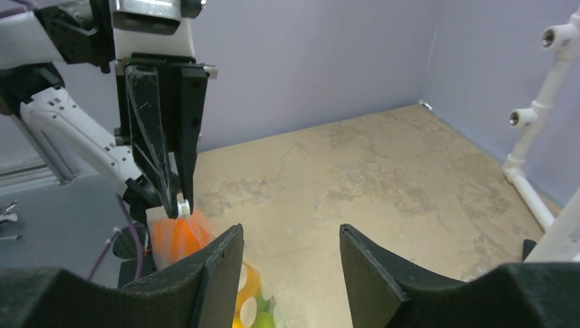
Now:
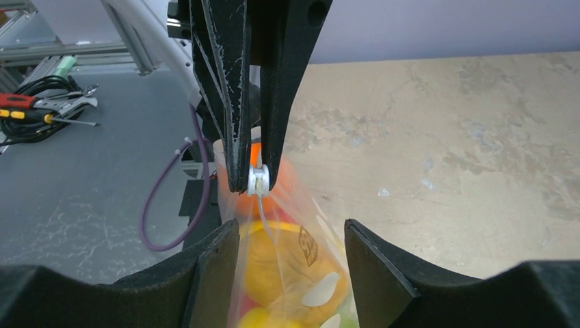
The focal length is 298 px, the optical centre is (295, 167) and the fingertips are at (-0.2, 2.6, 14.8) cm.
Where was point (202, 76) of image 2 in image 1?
[140, 163]
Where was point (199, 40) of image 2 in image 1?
[136, 144]
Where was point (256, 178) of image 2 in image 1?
[182, 206]
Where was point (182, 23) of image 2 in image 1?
[124, 138]
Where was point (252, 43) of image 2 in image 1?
[167, 139]
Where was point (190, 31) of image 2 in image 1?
[130, 141]
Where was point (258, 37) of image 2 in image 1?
[169, 135]
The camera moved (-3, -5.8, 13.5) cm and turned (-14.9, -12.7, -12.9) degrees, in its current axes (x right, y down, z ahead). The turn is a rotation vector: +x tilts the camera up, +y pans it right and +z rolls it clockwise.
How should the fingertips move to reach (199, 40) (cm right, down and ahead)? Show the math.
In image 1: (136, 144)
Lens distortion: too large to triangulate
Estimated depth ≈ 14.4 cm
Right of the camera = (x - centre x) · depth / focal length = (199 - 295) · 14.4 / 298 = -4.6 cm
Down from the camera = (y - centre y) · depth / focal length = (40 - 167) · 14.4 / 298 = -6.1 cm
Offset = (right, down, depth) - fingertips = (-4.6, -6.1, 14.4) - (-0.2, 2.6, 14.8) = (-4.4, -8.7, -0.4) cm
If I closed now, would that point be between the fingertips? no
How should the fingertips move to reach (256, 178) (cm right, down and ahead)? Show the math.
In image 1: (182, 206)
Lens distortion: small
Without the rotation = (182, 206) rotated by (14.9, 12.7, 12.9) degrees = (255, 111)
Shift in y = 111 - 178 = -67 px
Pixels from centre = 111 - 167 = -56 px
Depth = (focal length · move down - pixels from centre · move ahead) / shift = (298 · (-5.8) - (-56) · 13.5) / (-67) = (-1728.4 - (-756)) / (-67) = -972.4 / (-67) = 14.5 cm
Right of the camera = (x - centre x) · depth / focal length = (256 - 295) · 14.5 / 298 = -1.9 cm
Down from the camera = (y - centre y) · depth / focal length = (178 - 167) · 14.5 / 298 = 0.5 cm
Offset = (right, down, depth) - fingertips = (-1.9, 0.5, 14.5) - (-0.2, 2.6, 14.8) = (-1.7, -2.1, -0.3) cm
If I closed now, would that point be between the fingertips? maybe
